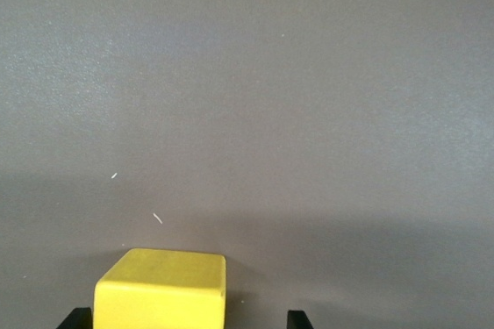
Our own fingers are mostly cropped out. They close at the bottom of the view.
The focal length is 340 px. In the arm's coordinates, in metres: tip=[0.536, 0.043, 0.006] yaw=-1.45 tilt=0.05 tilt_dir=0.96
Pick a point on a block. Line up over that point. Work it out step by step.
Block: pixel (161, 321)
Where the gripper would land: (192, 319)
Gap right in the image ≈ -0.008 m
Gap up in the image ≈ 0.016 m
Image right, in the arm's axes = (cos(yaw), sin(yaw)) = (cos(-1.45), sin(-1.45)) = (0.121, -0.993)
Image up, in the arm's axes = (-sin(yaw), cos(yaw)) = (0.993, 0.121)
Move = gap right × image right + gap up × image up = -0.008 × (0.121, -0.993) + 0.016 × (0.993, 0.121) = (0.015, 0.010) m
Goal = tip + move = (0.536, 0.043) + (0.015, 0.010) = (0.551, 0.053) m
Length of the move = √(0.015² + 0.010²) = 0.018 m
Lined up before the move (within 0.02 m)? 0.018 < 0.02, so yes
